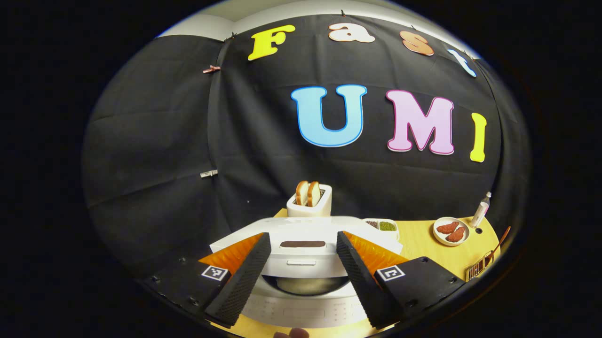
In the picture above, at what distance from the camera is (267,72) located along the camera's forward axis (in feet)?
1.883

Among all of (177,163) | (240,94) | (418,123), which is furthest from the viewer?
(240,94)

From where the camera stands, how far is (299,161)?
681mm

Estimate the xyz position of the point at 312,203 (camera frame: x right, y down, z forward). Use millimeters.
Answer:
(40, 116, 475)

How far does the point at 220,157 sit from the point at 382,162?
0.819 m

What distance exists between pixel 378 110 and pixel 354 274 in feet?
2.110

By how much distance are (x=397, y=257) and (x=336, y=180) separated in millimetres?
585

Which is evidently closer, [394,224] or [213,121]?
[394,224]

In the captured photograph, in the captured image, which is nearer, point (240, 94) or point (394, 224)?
point (394, 224)

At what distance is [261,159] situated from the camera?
72.4 cm

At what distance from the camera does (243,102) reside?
651mm

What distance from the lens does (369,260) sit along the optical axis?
85 millimetres

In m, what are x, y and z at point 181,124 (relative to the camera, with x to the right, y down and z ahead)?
(-0.597, -0.273, 0.541)

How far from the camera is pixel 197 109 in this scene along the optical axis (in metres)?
0.602

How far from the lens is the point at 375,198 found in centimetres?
63.0

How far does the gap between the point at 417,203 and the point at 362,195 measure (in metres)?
0.298

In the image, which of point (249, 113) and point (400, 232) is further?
point (249, 113)

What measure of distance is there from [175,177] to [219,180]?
0.916ft

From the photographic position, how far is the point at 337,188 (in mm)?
667

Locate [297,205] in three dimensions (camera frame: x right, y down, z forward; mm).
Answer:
(-12, 124, 478)

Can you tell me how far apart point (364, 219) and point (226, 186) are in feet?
2.486

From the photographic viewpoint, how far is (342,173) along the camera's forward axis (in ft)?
2.105

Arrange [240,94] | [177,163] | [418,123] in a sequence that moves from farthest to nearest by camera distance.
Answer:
1. [240,94]
2. [177,163]
3. [418,123]
